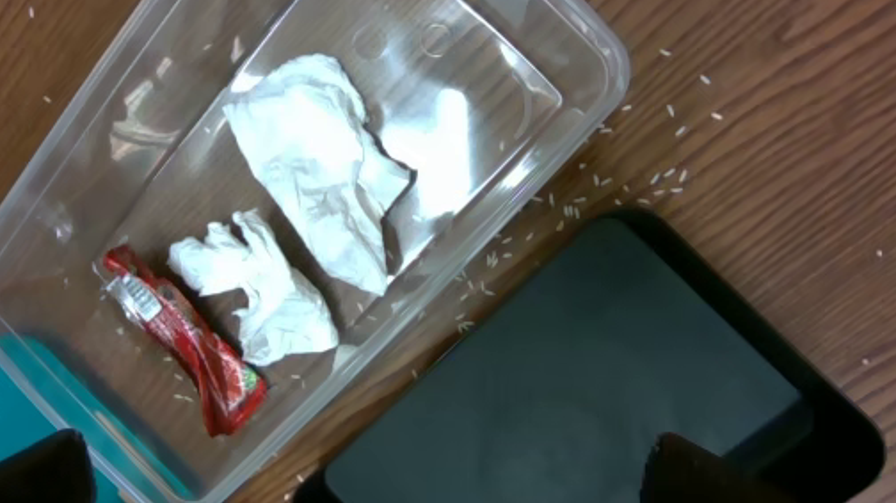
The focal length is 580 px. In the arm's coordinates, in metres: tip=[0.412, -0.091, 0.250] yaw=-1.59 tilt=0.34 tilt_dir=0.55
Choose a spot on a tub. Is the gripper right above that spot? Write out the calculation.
Tub: pixel (50, 239)
Going straight down, the gripper lands at: (436, 277)
Gap right in the image: about -0.231 m
Gap up in the image: about 0.006 m
Image right, in the arm's axes = (cos(yaw), sin(yaw)) = (cos(-1.59), sin(-1.59)) = (-0.019, -1.000)
Image up, in the arm's axes = (-sin(yaw), cos(yaw)) = (1.000, -0.019)
Move = gap right * image right + gap up * image up = -0.231 * (-0.019, -1.000) + 0.006 * (1.000, -0.019) = (0.010, 0.231) m
Target = tip + move = (0.412, -0.091) + (0.010, 0.231) = (0.422, 0.140) m
Distance to move = sqrt(0.010^2 + 0.231^2) = 0.231 m
Lined up (within 0.02 m)? 0.231 >= 0.02, so no
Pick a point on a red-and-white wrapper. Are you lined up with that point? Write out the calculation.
Red-and-white wrapper: pixel (185, 335)
Going straight down, the gripper lands at: (436, 277)
Gap right in the image: about -0.162 m
Gap up in the image: about -0.057 m
Image right, in the arm's axes = (cos(yaw), sin(yaw)) = (cos(-1.59), sin(-1.59)) = (-0.019, -1.000)
Image up, in the arm's axes = (-sin(yaw), cos(yaw)) = (1.000, -0.019)
Move = gap right * image right + gap up * image up = -0.162 * (-0.019, -1.000) + (-0.057) * (1.000, -0.019) = (-0.054, 0.163) m
Target = tip + move = (0.412, -0.091) + (-0.054, 0.163) = (0.358, 0.072) m
Distance to move = sqrt((-0.054)^2 + 0.163^2) = 0.172 m
Lined up (within 0.02 m)? 0.172 >= 0.02, so no
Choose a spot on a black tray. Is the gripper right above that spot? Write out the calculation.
Black tray: pixel (603, 415)
Going straight down, the gripper lands at: (436, 277)
Gap right in the image: about 0.093 m
Gap up in the image: about -0.093 m
Image right, in the arm's axes = (cos(yaw), sin(yaw)) = (cos(-1.59), sin(-1.59)) = (-0.019, -1.000)
Image up, in the arm's axes = (-sin(yaw), cos(yaw)) = (1.000, -0.019)
Move = gap right * image right + gap up * image up = 0.093 * (-0.019, -1.000) + (-0.093) * (1.000, -0.019) = (-0.095, -0.091) m
Target = tip + move = (0.412, -0.091) + (-0.095, -0.091) = (0.317, -0.182) m
Distance to move = sqrt((-0.095)^2 + (-0.091)^2) = 0.132 m
Lined up (within 0.02 m)? 0.132 >= 0.02, so no
